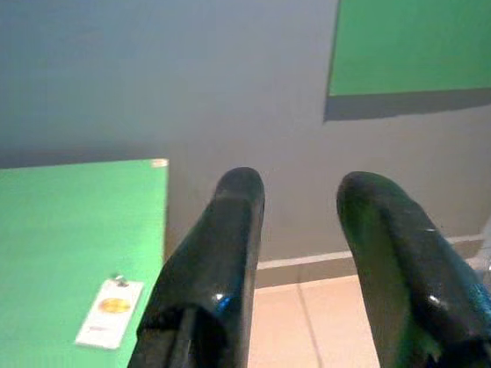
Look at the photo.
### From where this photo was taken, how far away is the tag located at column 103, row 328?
42.9 centimeters

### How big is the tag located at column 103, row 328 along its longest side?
8.3 centimeters

